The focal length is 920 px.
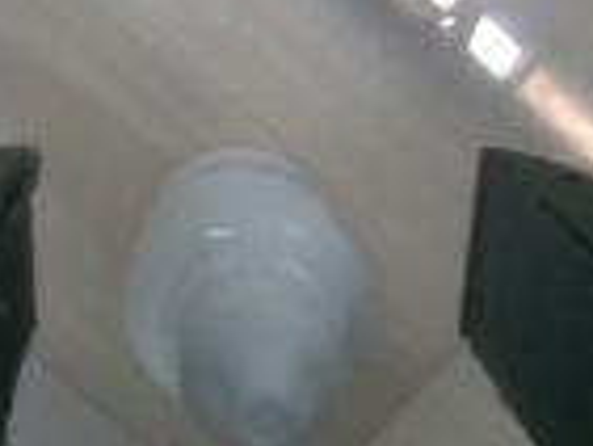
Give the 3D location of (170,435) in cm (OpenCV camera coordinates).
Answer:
(-2.5, 4.0, 17.6)

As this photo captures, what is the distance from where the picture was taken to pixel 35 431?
0.174m

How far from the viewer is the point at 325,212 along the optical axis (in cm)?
16.7

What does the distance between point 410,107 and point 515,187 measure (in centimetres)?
7.0

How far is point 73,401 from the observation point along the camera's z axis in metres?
0.173

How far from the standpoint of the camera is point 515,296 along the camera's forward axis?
100 mm

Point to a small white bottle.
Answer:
(246, 296)

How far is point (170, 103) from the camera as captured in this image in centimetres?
16.3

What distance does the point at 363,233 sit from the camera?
172mm

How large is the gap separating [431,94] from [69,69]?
0.065 meters

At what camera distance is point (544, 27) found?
167mm

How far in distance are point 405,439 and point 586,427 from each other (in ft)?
0.322

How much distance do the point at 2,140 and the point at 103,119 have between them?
1.9 cm

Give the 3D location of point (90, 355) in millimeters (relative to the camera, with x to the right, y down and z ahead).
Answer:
(-39, 25, 171)

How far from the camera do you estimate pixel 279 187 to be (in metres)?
0.163
